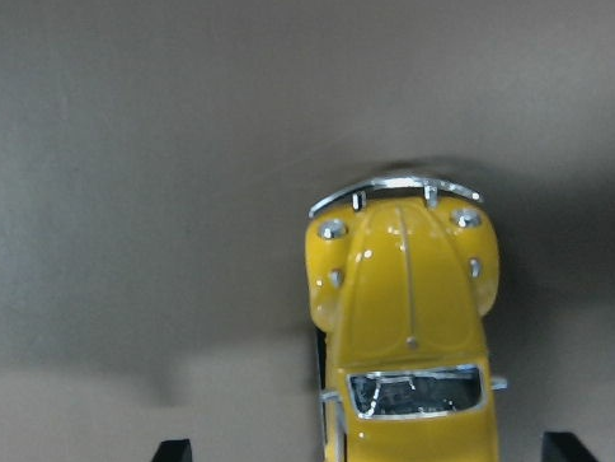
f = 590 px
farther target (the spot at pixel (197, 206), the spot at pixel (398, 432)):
the spot at pixel (197, 206)
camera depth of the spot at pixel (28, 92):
154 mm
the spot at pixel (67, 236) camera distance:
163 mm
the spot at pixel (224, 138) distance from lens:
157 mm
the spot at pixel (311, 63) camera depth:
153 mm
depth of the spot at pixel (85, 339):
171 mm
